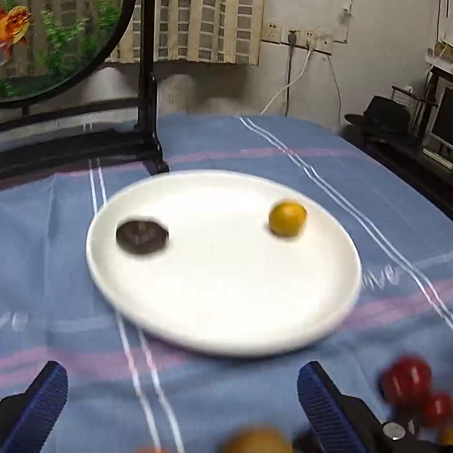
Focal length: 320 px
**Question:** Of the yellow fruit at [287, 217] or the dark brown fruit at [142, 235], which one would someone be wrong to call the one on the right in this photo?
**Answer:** The dark brown fruit.

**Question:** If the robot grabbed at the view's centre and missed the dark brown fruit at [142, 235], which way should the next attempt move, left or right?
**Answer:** Left.

